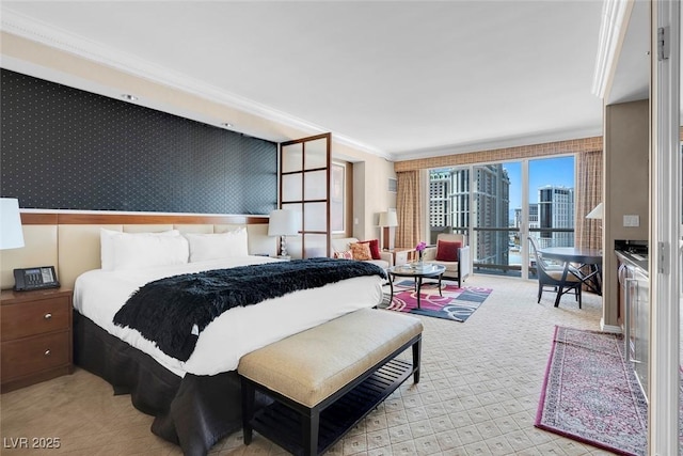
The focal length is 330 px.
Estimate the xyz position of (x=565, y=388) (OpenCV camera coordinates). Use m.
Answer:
(1.56, 1.11, 2.27)

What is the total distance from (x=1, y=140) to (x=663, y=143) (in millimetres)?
4056

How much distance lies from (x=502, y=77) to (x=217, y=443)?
12.9 feet

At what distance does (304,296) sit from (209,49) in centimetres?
228

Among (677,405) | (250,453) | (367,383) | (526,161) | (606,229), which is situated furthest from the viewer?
(526,161)

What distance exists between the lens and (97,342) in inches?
96.8

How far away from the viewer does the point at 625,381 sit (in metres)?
2.32

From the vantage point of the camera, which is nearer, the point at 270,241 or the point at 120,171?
the point at 120,171

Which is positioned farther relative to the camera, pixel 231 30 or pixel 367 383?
pixel 231 30

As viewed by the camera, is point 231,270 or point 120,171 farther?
point 120,171

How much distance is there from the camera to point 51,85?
279 centimetres

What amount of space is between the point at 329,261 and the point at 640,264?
7.17 ft

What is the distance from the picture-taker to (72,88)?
289 cm

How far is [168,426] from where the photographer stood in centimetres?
169

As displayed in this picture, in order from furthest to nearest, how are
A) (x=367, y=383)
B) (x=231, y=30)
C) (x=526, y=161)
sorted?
(x=526, y=161) > (x=231, y=30) > (x=367, y=383)

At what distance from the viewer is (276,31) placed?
2.56 metres

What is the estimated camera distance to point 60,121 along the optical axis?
283 centimetres

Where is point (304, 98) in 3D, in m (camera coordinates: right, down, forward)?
(-0.45, -1.56, 3.95)

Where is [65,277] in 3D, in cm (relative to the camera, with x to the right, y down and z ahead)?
(-239, 43, 282)

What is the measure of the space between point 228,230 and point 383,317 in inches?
102

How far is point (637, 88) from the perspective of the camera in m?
2.82

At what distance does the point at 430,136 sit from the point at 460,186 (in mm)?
1776

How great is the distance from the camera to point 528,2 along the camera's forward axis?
2230 mm
